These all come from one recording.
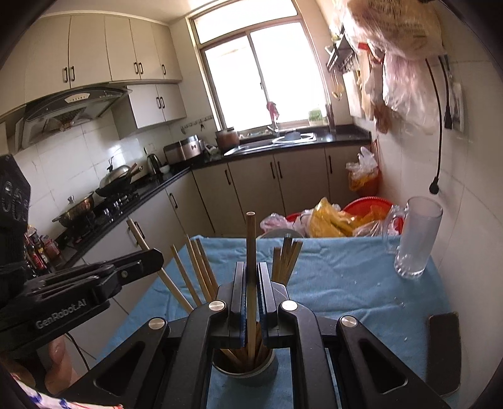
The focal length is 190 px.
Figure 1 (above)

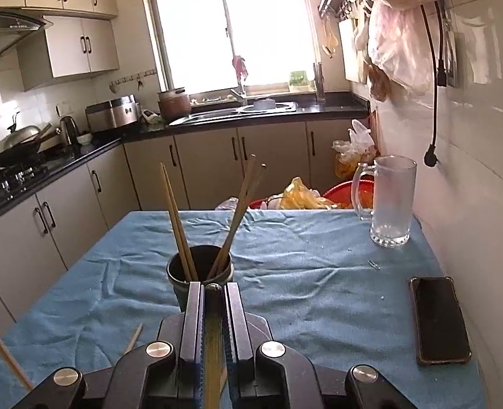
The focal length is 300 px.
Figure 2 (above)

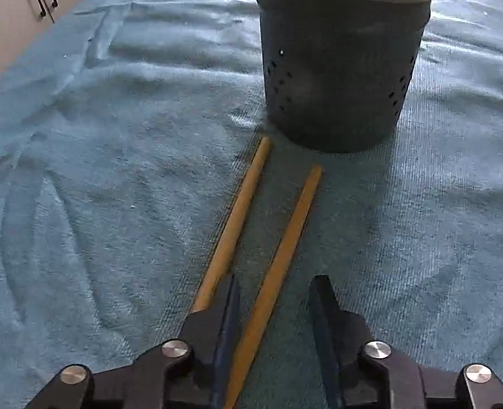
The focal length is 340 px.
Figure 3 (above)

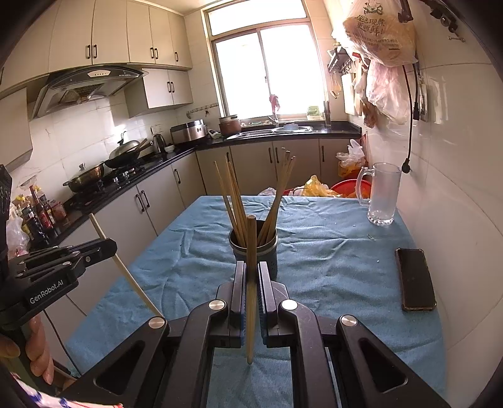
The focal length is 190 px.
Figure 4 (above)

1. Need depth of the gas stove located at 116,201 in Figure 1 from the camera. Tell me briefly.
About 1.06 metres.
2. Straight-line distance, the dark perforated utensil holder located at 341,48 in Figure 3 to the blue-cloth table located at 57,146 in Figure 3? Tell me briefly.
Roughly 0.18 metres.
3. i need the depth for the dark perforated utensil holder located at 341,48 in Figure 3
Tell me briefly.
0.11 metres or so.
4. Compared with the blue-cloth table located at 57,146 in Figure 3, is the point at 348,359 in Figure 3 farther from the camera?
no
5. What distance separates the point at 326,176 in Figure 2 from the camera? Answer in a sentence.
That's 1.57 metres.
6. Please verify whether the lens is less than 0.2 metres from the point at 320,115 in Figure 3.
yes
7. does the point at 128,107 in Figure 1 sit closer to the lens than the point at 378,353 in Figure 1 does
no
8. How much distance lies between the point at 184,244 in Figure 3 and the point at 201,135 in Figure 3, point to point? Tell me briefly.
About 0.06 metres apart.
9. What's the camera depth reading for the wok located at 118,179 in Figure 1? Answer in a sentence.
Its depth is about 1.09 metres.
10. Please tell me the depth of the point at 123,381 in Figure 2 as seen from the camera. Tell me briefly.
About 0.05 metres from the camera.
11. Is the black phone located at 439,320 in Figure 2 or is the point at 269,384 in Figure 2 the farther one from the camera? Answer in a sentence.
The black phone located at 439,320 in Figure 2 is the farther one.
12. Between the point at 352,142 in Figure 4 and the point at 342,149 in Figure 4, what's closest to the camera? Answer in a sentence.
That's the point at 352,142 in Figure 4.
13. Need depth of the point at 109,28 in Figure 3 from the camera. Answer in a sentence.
Its depth is about 0.27 metres.
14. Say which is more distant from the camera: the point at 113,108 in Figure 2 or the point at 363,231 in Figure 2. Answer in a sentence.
That's the point at 113,108 in Figure 2.
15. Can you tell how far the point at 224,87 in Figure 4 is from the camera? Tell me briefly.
Looks like 1.84 metres.
